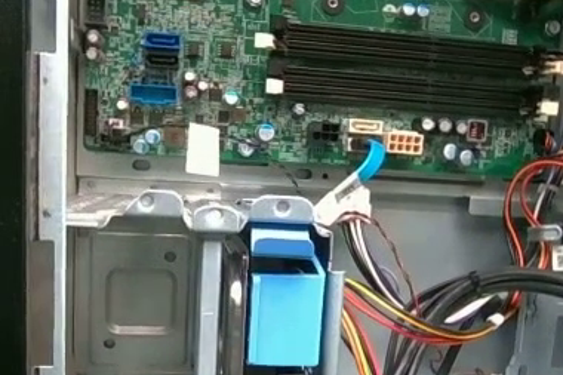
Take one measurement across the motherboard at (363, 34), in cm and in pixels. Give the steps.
Physical size ~ 24.4 cm
Endpoints: (85, 34), (559, 34)
Apparent size = 559 - 85 = 474 px
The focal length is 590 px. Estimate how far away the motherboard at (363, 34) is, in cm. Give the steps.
Depth = focal length * physical size / apparent size = 590 * 24.4 / 474 = 30.4 cm
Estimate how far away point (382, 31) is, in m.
0.29
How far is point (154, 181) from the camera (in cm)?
30.2
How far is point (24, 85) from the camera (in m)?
0.13
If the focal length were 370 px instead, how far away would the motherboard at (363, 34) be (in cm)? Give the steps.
Depth = focal length * physical size / apparent size = 370 * 24.4 / 474 = 19.0 cm
